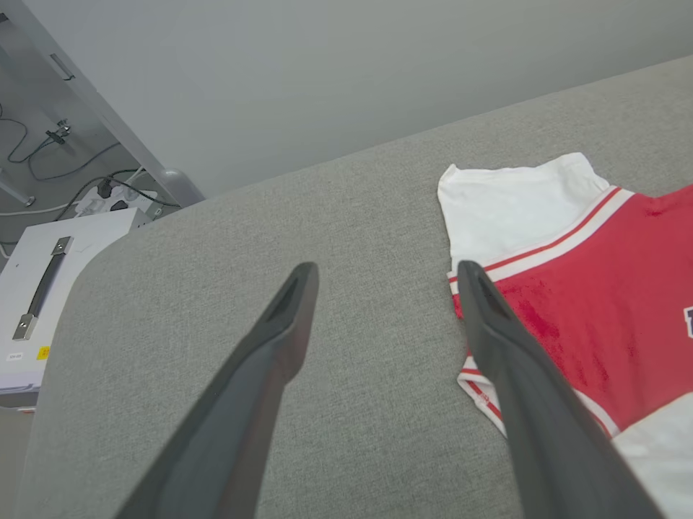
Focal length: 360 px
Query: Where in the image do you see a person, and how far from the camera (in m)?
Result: I'd need a view that shows the person, and this one doesn't.
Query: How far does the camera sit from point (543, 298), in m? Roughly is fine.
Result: ~0.24 m
